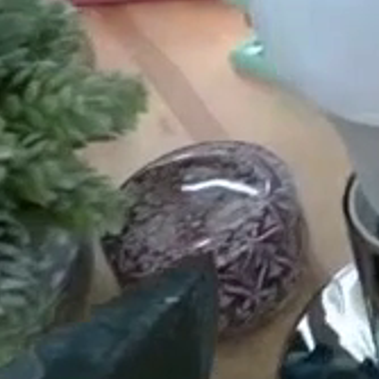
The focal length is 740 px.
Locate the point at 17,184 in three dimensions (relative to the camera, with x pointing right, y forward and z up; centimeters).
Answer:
(-3.9, 18.5, 0.1)

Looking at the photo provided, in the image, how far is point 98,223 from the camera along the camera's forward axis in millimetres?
201

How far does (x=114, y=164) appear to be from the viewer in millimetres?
320

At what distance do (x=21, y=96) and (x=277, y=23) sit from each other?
102 millimetres

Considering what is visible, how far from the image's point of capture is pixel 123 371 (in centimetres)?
7.5

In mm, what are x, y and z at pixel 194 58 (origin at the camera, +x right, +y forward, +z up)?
(4, 370, 65)

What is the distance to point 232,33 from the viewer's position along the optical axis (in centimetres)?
38.0

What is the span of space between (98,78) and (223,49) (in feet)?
0.624

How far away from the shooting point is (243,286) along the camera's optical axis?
0.207 m

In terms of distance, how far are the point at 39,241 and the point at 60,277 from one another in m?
0.024

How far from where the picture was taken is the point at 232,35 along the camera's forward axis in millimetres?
378

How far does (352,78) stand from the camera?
0.314 feet

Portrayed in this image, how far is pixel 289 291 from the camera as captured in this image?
21.9cm

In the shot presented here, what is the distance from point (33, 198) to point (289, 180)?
7.3 cm

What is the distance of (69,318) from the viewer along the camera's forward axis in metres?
0.236

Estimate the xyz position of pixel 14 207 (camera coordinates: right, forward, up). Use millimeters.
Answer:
(-40, 190, -4)
